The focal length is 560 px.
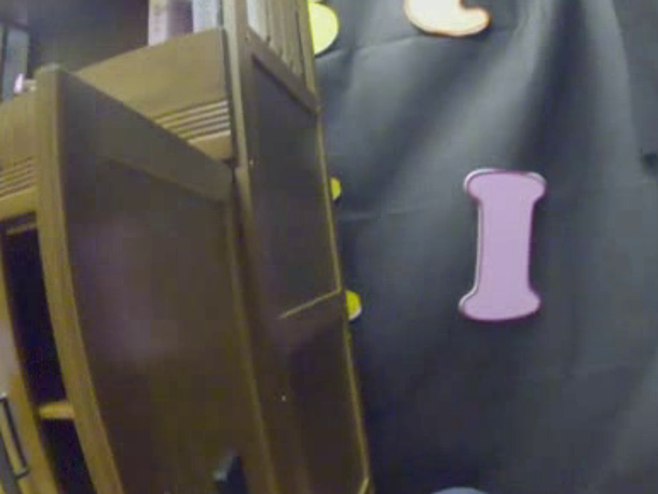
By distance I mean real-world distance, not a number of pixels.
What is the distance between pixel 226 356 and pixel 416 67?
85.1 centimetres

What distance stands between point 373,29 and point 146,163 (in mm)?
924

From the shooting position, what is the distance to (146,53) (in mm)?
489

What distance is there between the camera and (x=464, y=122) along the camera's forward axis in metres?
1.004

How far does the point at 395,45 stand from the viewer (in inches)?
40.88

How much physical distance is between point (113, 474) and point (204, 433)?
4.54 inches

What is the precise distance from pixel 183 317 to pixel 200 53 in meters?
0.308

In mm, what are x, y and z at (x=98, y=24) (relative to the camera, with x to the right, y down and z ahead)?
(-469, -535, 968)

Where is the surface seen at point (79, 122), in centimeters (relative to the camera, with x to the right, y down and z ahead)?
(-9.9, -6.1, 20.0)

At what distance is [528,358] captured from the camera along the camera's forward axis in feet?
3.128

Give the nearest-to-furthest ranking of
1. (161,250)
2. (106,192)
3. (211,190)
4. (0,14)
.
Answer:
(106,192) < (161,250) < (211,190) < (0,14)

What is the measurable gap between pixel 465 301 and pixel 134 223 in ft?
2.661

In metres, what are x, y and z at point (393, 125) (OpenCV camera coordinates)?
(0.119, -0.267, 1.023)

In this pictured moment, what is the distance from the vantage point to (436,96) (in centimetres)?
101.9

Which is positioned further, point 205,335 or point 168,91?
point 168,91

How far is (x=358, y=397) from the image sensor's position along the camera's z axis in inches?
31.17

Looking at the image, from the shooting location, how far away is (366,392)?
99.0cm

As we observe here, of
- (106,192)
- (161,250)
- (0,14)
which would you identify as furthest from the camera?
(0,14)

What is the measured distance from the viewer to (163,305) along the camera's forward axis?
0.273 m

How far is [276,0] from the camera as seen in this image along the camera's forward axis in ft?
2.272

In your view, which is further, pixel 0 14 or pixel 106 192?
pixel 0 14

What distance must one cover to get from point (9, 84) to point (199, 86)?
758 millimetres
